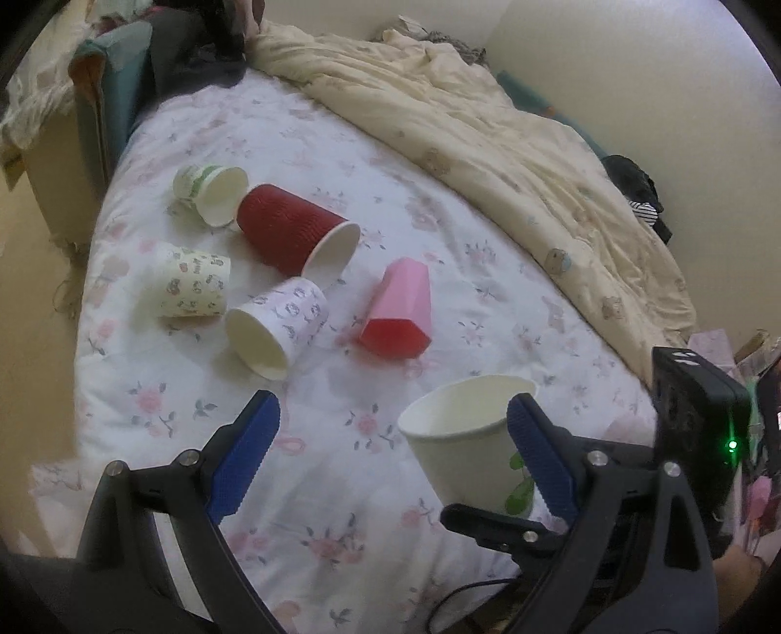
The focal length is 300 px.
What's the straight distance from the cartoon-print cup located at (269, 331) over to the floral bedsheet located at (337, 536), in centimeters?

Around 17.3 cm.

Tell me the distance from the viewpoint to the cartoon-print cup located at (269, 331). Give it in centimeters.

Around 19.8 cm.

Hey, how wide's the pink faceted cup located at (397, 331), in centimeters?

Around 5.9 cm.

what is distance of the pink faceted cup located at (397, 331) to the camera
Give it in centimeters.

Around 27.6 cm.

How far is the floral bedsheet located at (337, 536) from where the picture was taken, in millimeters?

Around 191 mm.

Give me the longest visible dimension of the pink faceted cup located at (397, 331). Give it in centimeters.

Around 10.9 cm.

